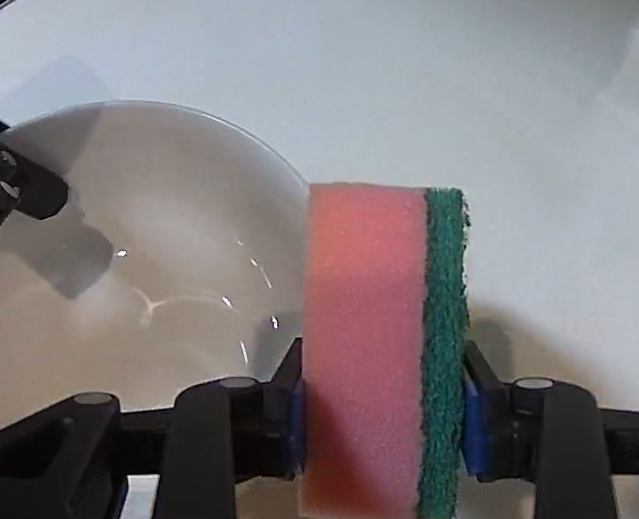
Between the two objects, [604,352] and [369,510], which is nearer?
[369,510]

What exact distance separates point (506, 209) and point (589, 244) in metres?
0.045

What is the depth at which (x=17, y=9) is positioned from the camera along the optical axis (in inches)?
15.09

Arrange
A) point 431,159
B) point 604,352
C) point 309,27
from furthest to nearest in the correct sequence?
point 309,27 → point 431,159 → point 604,352

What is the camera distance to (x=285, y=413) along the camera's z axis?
0.102 meters

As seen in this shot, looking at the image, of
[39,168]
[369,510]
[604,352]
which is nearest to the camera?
[369,510]

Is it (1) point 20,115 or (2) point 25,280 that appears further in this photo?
(1) point 20,115

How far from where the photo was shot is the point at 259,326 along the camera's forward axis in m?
0.263

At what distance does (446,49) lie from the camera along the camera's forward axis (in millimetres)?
374

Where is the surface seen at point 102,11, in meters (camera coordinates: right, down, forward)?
(-0.140, -0.153, 0.382)

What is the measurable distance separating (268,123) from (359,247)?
0.229 m

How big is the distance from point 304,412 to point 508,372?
171 mm

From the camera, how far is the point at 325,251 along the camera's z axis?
0.120 meters

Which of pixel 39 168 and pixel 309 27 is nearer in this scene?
pixel 39 168

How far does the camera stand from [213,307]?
268 millimetres

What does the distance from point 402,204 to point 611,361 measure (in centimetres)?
19.6

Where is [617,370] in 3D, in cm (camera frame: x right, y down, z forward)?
(12.8, 5.1, 26.6)

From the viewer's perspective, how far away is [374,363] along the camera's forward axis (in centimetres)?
11.6

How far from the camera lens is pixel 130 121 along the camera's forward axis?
244 mm

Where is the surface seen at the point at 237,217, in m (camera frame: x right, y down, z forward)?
(-0.032, -0.016, 0.258)

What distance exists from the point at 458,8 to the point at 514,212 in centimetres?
16.4

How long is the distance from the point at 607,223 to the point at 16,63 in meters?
0.344

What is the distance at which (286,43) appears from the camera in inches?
14.62
